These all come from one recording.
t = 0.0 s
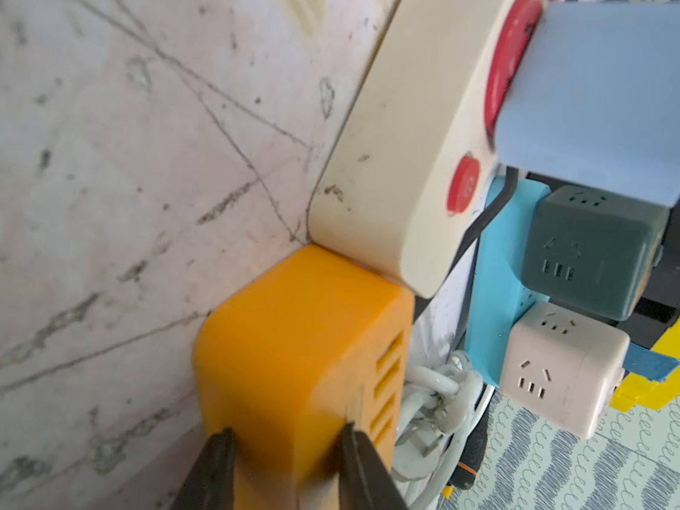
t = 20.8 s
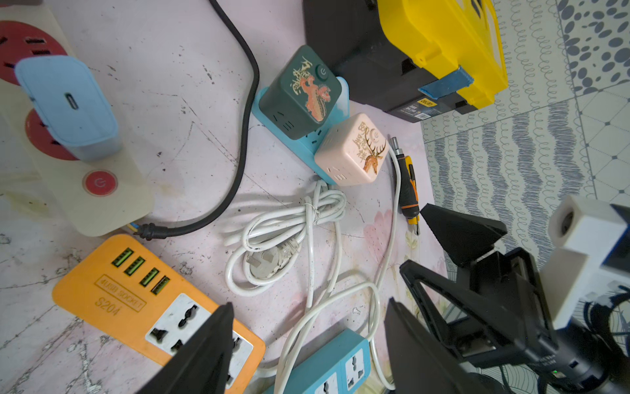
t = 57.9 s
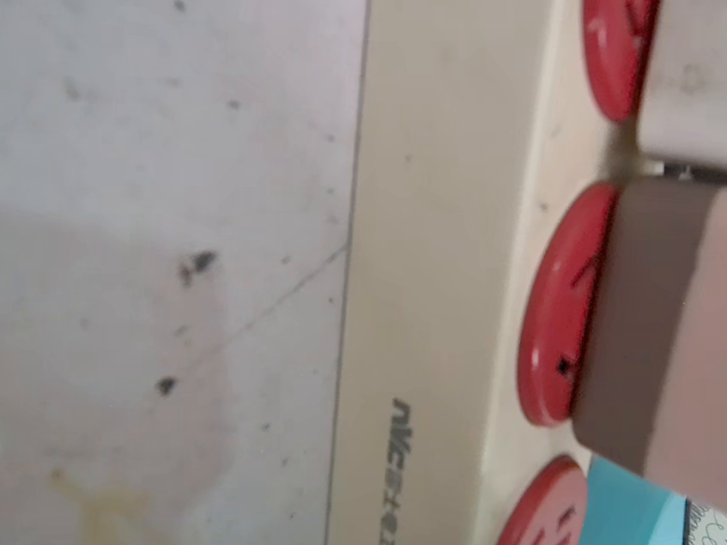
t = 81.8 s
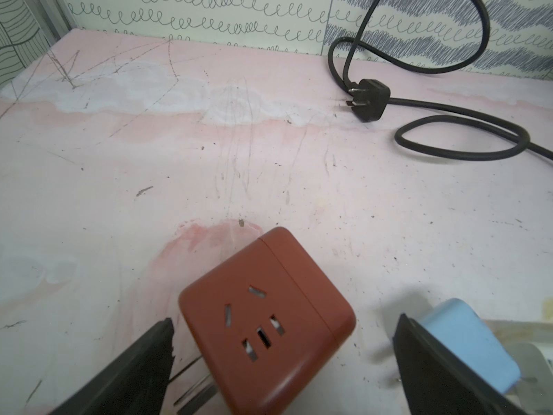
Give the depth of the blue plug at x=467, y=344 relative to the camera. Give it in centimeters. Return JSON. {"answer_cm": 12.0}
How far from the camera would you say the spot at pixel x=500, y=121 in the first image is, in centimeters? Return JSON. {"answer_cm": 11.6}
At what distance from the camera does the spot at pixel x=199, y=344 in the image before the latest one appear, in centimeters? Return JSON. {"answer_cm": 7.3}
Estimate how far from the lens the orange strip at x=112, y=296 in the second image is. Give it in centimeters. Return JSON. {"answer_cm": 14.7}
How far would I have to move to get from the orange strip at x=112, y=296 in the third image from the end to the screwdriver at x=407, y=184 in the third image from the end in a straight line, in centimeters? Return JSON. {"answer_cm": 43.4}
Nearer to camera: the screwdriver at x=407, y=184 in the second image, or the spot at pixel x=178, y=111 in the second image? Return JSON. {"answer": "spot at pixel x=178, y=111 in the second image"}
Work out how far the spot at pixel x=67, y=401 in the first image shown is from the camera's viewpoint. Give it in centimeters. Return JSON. {"answer_cm": 6.7}
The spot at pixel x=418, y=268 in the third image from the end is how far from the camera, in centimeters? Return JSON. {"answer_cm": 18.6}
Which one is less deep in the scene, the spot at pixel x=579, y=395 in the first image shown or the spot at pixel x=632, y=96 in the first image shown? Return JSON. {"answer": "spot at pixel x=632, y=96 in the first image shown"}
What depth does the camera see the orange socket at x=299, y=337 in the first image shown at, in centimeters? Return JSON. {"answer_cm": 8.7}
